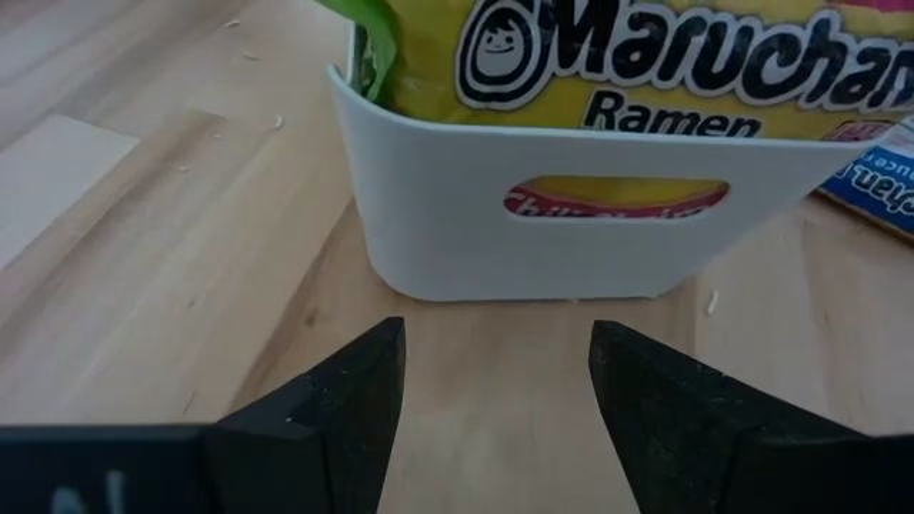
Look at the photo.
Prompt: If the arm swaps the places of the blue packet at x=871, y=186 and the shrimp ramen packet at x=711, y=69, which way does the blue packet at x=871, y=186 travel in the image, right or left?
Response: Left.

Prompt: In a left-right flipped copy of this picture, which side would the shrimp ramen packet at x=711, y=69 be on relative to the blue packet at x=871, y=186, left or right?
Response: Right.

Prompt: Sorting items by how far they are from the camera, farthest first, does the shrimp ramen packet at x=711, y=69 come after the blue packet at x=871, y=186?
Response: Yes.

